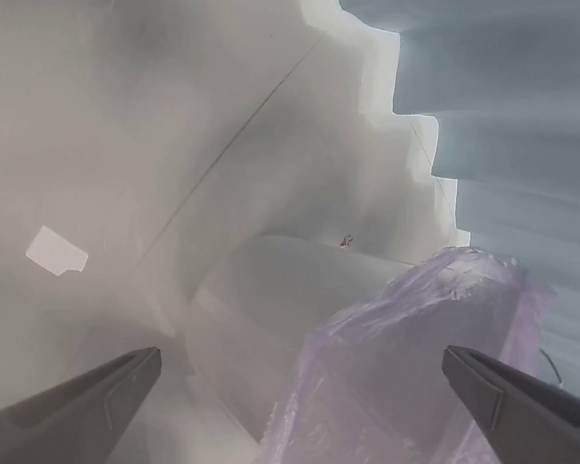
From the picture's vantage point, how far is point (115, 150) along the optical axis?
0.983 ft

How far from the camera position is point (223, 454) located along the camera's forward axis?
485mm

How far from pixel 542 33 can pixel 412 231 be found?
0.483m

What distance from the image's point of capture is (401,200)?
63.9 centimetres

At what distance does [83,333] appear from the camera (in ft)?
1.079

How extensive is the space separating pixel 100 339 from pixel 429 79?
0.633m

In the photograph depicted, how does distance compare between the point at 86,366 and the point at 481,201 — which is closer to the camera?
the point at 86,366

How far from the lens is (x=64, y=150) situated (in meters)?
0.266

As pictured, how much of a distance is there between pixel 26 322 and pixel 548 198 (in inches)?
35.54

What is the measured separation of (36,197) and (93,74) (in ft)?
0.469

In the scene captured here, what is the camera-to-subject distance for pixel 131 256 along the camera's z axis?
349 millimetres

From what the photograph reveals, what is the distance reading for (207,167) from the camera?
36.9 centimetres

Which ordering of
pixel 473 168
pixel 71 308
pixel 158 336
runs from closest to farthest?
pixel 71 308 < pixel 158 336 < pixel 473 168

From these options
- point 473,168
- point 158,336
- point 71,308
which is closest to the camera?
point 71,308

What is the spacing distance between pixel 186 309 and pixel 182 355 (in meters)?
0.074

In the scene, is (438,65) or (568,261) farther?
(568,261)

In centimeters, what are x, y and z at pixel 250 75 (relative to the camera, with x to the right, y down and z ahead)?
(-5.3, -20.6, 37.0)

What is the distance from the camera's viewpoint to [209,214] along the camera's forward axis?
1.278 feet

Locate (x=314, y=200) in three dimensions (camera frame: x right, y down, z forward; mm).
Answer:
(39, -51, 491)

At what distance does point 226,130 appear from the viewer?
371mm

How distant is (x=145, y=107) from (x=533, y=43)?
0.518m

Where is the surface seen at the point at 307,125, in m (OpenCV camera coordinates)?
(0.028, -0.165, 0.455)
